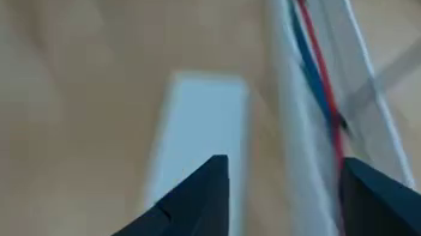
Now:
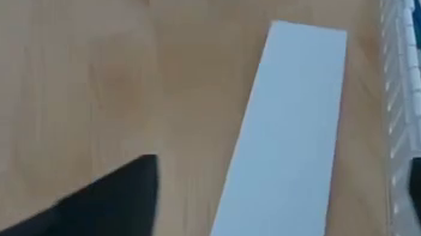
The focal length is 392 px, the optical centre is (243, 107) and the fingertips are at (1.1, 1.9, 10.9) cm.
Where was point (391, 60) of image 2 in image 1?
[286, 106]
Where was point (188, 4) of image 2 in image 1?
[90, 58]
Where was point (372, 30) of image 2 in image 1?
[269, 79]
